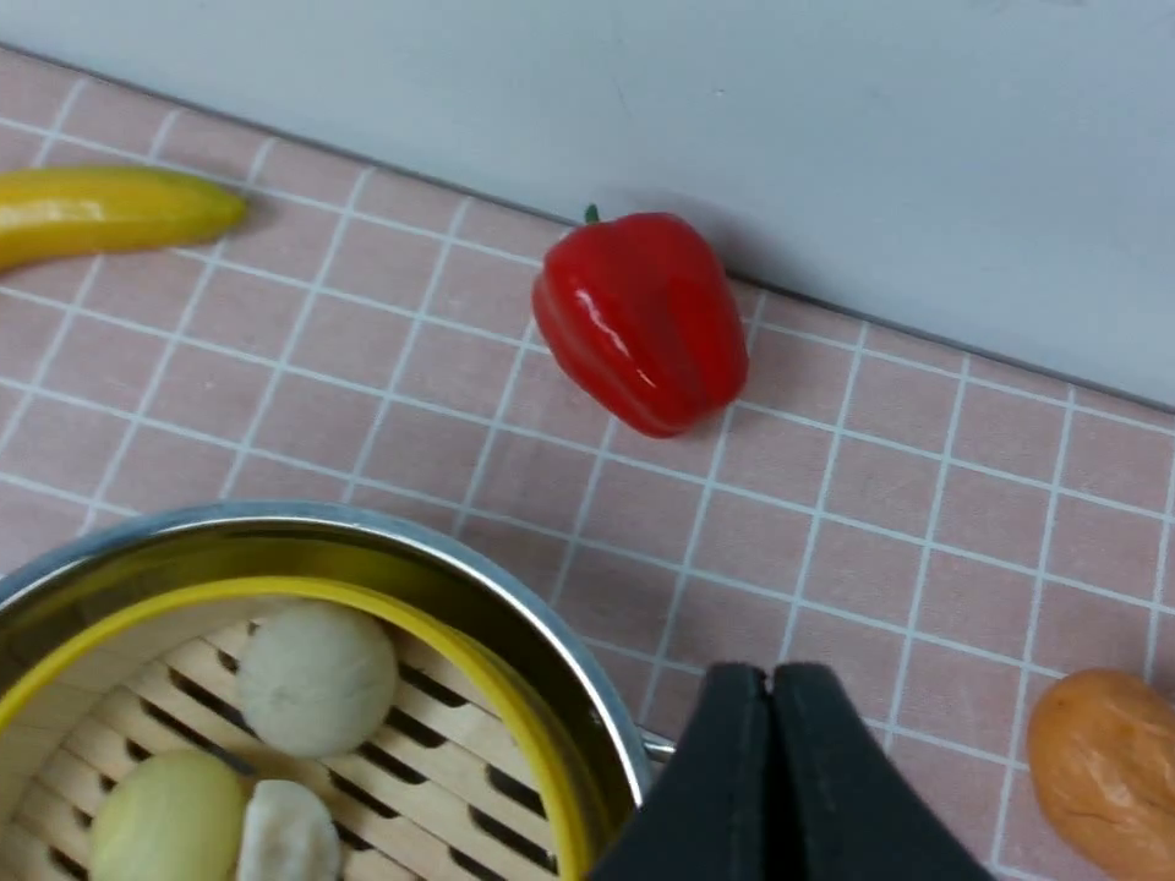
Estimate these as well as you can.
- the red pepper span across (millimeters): 91
